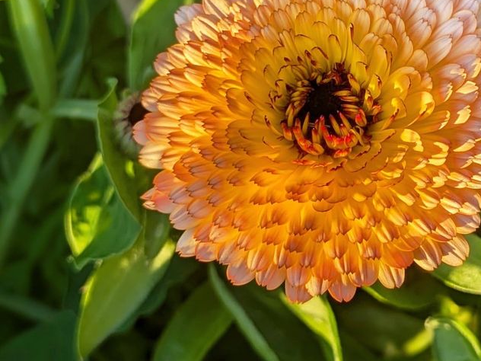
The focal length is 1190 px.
Exceeds 3.2 centimeters in width: the dark brown flower center at (x=329, y=114)? Write 1 for yes and 0 for no. -> 0
